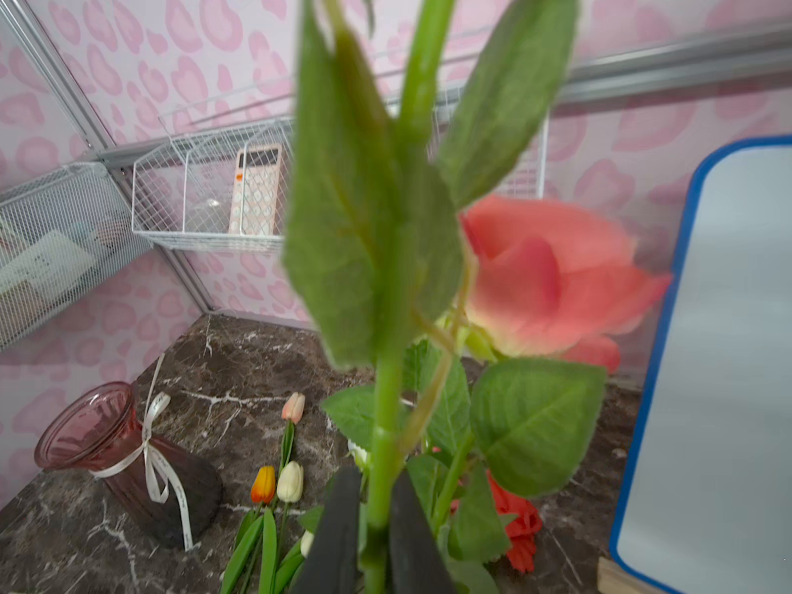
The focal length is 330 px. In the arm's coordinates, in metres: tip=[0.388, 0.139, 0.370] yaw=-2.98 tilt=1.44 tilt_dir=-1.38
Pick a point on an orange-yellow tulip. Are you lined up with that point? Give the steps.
Orange-yellow tulip: pixel (264, 487)
Going straight down, the gripper lands at: (366, 487)
Error right in the picture ≈ -0.223 m
Error up in the picture ≈ 0.192 m
Picture right, in the arm's axes = (cos(yaw), sin(yaw)) = (cos(-2.98), sin(-2.98)) = (-0.987, -0.161)
Picture up, in the arm's axes = (-sin(yaw), cos(yaw)) = (0.161, -0.987)
Move = error right · picture right + error up · picture up = -0.223 · (-0.987, -0.161) + 0.192 · (0.161, -0.987) = (0.251, -0.154) m
Goal = tip + move = (0.388, 0.139) + (0.251, -0.154) = (0.639, -0.015) m
Length of the move = √(0.251² + (-0.154)²) = 0.294 m
Lined up (within 0.02 m)? 0.294 ≥ 0.02, so no
